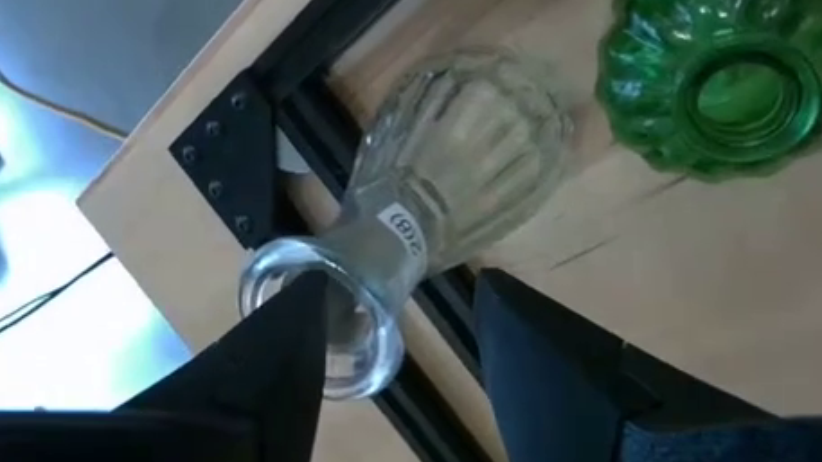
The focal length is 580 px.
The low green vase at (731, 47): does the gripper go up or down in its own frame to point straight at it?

In the gripper frame, the vertical direction toward the low green vase at (731, 47) is up.

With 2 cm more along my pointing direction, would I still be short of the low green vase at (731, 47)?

yes

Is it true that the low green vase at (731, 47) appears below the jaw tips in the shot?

No.

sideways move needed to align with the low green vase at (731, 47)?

The off-center distance of the low green vase at (731, 47) from the gripper centerline is 76 mm right.

